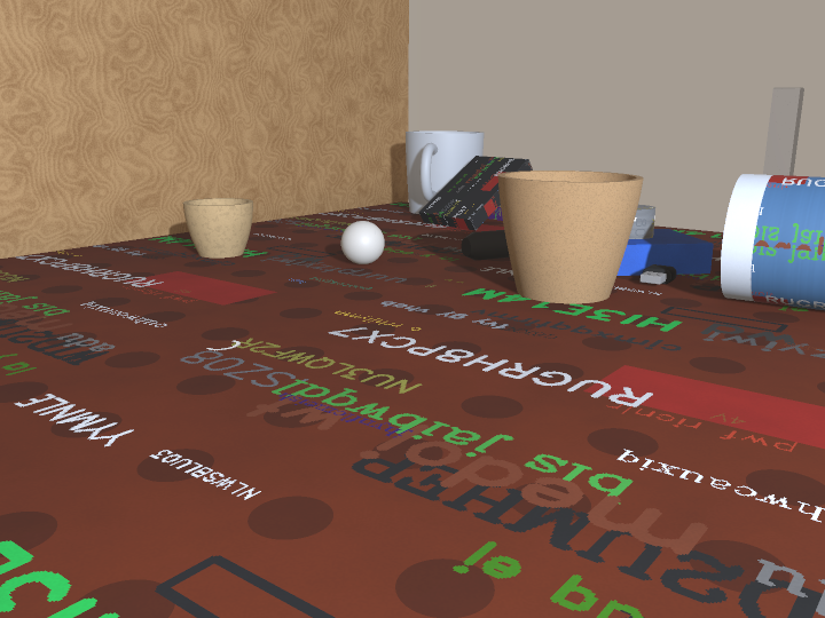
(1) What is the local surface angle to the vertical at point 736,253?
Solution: 6 deg
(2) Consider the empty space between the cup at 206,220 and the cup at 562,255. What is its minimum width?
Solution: 19.0 centimetres
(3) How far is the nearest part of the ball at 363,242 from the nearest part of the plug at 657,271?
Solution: 16.5 centimetres
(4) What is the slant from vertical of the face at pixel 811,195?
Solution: 52 deg
